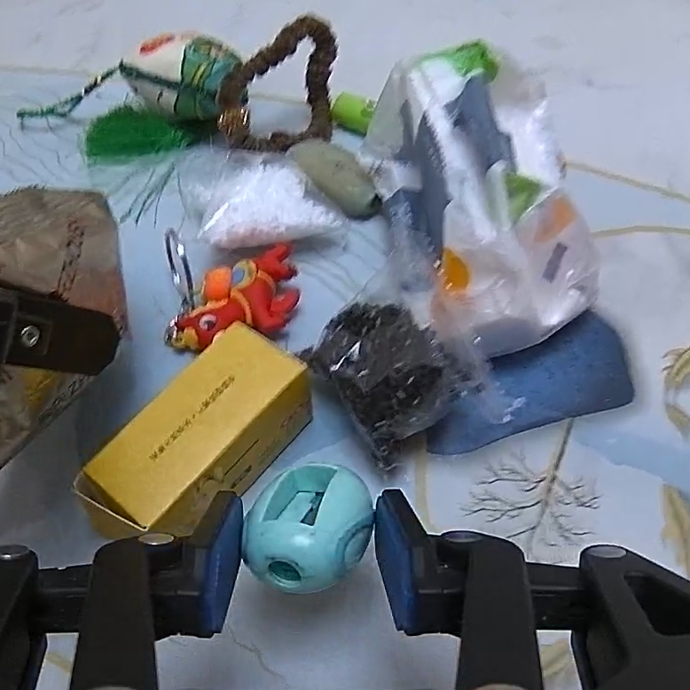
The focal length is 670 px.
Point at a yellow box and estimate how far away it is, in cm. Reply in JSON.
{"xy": [223, 420], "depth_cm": 19.4}
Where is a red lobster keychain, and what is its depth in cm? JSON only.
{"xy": [242, 292], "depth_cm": 24.6}
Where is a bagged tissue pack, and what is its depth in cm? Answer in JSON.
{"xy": [464, 148], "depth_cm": 21.5}
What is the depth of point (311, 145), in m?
0.295
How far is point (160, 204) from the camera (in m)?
0.302
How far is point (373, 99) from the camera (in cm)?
34.2
